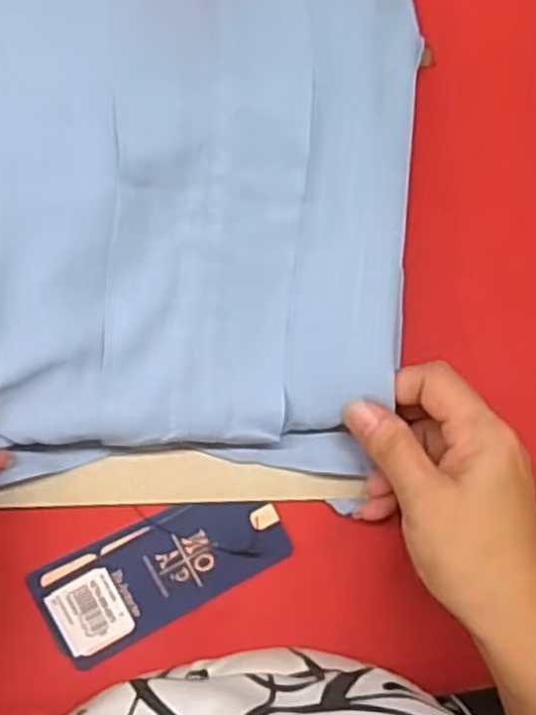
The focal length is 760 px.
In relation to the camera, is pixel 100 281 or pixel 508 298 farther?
pixel 508 298

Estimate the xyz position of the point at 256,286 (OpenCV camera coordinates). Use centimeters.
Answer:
(-0.6, -3.0, 34.9)

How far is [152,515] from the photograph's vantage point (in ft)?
1.175

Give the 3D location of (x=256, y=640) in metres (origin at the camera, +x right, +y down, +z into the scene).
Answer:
(-0.006, 0.140, 0.362)

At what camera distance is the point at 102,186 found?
328 millimetres

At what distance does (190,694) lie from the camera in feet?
0.879

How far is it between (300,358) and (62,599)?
0.521 ft

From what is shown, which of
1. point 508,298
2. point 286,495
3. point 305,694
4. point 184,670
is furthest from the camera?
point 508,298

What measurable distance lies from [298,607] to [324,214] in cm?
18.5

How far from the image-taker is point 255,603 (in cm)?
36.5

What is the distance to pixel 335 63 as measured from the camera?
0.351 metres

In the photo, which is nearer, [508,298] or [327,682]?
[327,682]

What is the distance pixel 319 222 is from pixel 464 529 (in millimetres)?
145

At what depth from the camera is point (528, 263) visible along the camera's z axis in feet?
1.345

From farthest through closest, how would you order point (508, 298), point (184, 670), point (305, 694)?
point (508, 298), point (184, 670), point (305, 694)

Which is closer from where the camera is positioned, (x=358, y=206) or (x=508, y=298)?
(x=358, y=206)

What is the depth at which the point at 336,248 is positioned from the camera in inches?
13.69

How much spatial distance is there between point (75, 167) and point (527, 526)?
23.8 centimetres

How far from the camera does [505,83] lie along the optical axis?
409 mm

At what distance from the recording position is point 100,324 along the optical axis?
0.330m

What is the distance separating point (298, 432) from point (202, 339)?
0.063 metres

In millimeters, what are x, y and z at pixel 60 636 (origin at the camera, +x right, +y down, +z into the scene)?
(-99, 132, 343)

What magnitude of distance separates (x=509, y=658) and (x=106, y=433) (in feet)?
0.628
